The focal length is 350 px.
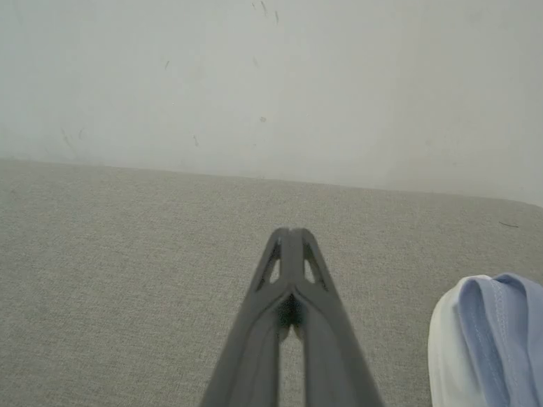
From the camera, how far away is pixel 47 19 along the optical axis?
0.557 meters

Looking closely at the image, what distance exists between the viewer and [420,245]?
0.343 metres

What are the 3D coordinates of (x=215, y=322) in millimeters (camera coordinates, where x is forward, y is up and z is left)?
(266, -89, 42)

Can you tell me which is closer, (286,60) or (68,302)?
(68,302)

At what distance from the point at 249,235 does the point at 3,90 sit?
616 mm

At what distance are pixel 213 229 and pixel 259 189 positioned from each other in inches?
4.09

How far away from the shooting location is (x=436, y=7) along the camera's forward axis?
429 mm

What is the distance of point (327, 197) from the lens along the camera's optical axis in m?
0.425

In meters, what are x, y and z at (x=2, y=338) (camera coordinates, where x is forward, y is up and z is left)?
(0.258, -0.098, 0.195)

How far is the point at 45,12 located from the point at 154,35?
186 mm

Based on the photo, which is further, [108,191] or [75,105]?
[75,105]

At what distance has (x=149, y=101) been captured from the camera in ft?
1.969

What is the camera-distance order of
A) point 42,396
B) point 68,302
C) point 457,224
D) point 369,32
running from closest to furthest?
point 42,396, point 68,302, point 457,224, point 369,32

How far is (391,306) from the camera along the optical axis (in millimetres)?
274

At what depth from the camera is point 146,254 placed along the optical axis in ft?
1.087

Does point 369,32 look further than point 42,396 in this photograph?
Yes

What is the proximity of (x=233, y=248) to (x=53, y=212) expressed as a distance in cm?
21.8

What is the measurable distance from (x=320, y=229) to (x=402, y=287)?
0.105m

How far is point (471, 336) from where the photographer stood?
0.218m

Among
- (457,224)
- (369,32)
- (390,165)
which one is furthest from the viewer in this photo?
(390,165)

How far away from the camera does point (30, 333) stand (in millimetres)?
261

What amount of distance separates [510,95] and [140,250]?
525 millimetres

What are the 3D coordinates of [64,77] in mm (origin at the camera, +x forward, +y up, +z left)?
(611, 220, 361)
